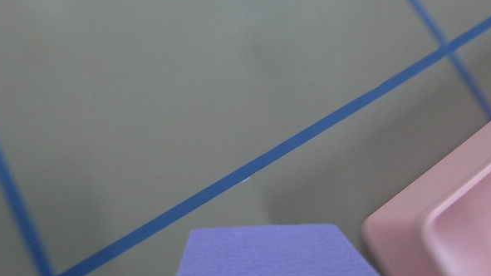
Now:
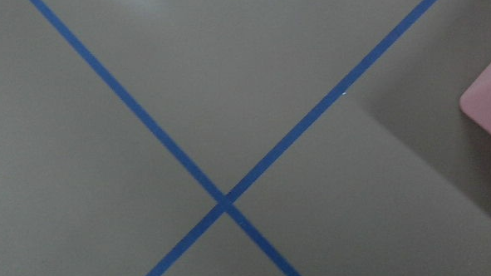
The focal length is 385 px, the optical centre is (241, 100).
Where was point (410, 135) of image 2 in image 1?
hidden
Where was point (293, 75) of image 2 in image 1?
[197, 139]
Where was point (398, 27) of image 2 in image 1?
[325, 118]
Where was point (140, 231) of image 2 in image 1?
out of view
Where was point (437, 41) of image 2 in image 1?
[361, 145]
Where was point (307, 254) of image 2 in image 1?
out of view
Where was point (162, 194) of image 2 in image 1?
out of view
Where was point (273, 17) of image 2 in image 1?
[194, 66]
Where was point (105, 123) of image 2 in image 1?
out of view
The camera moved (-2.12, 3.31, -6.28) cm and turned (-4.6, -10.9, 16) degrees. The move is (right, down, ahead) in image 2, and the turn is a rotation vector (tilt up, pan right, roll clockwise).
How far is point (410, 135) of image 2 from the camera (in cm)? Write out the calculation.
Same point in image 1: hidden, so can't triangulate
Depth ≈ 36.6 cm
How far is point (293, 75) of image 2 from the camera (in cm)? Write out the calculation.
Same point in image 1: (197, 139)
Lens distortion: small
With the camera's turn undone = (197, 139) rotated by (4.6, 10.9, -16) degrees = (278, 109)
Shift in y = 109 - 75 = 34 px
Pixels from centre = 109 - 100 = 9 px
Depth = (focal length · move down - pixels from centre · move ahead) / shift = (385 · 3.31 - 9 · (-6.28)) / 34 = (1274.35 - (-56.52)) / 34 = 1330.87 / 34 = 39.1 cm
